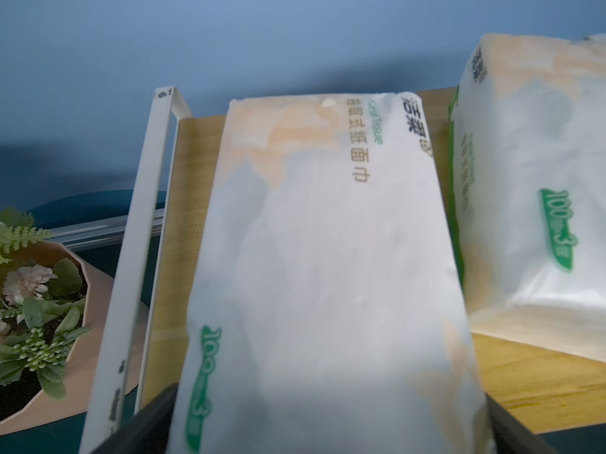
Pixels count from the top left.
- wrist view, fingers at the cream-white tissue pack located at <364, 304>, up or down? Tell me briefly.
- Nudge it up.
- Should you shift left or right to be lined up with the cream-white tissue pack located at <364, 304>? Tell me briefly.
- Looks like right.
- How far is the cream-white tissue pack located at <364, 304> from where the picture was taken? No need to be exact. Tell me briefly.
- It's about 3 inches away.
